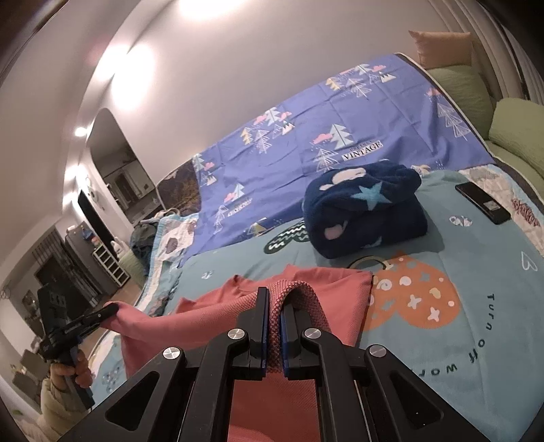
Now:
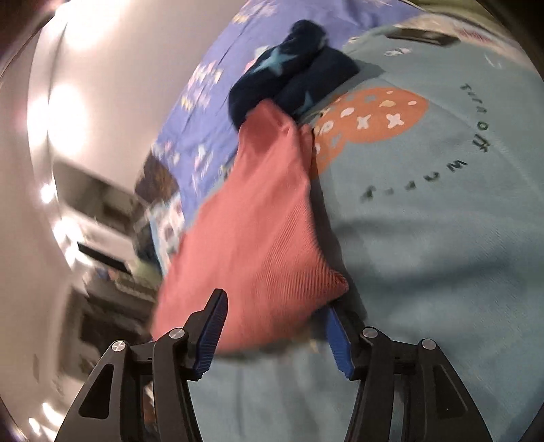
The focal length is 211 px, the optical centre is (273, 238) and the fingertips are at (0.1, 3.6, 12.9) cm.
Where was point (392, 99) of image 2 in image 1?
[440, 289]
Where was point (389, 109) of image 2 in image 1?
[434, 301]
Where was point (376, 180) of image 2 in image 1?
[405, 358]
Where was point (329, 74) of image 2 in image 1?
[404, 229]
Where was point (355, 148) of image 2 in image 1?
[400, 321]
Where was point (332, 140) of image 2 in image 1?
[385, 302]
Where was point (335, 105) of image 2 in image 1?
[398, 265]
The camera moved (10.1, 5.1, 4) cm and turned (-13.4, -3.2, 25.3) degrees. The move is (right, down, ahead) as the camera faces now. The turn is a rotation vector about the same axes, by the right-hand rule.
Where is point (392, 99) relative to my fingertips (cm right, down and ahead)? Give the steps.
Match in image 1: (440, 289)
Lens distortion: too large to triangulate
Depth ~ 13.4 cm
Right of the camera ~ 10.5 cm
Down from the camera ~ -12.4 cm
From the fingertips = (right, down, depth) - fingertips = (10.5, -12.4, 13.4) - (0.1, 3.6, 12.9) = (10.4, -16.0, 0.5) cm
Would closing now pinch that exact spot? no
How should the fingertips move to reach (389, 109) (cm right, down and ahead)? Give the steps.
Match in image 1: (434, 301)
Lens distortion: too large to triangulate
Depth ~ 13.2 cm
Right of the camera ~ 9.7 cm
Down from the camera ~ -10.8 cm
From the fingertips = (right, down, depth) - fingertips = (9.7, -10.8, 13.2) - (0.1, 3.6, 12.9) = (9.6, -14.4, 0.3) cm
Would closing now pinch that exact spot? no
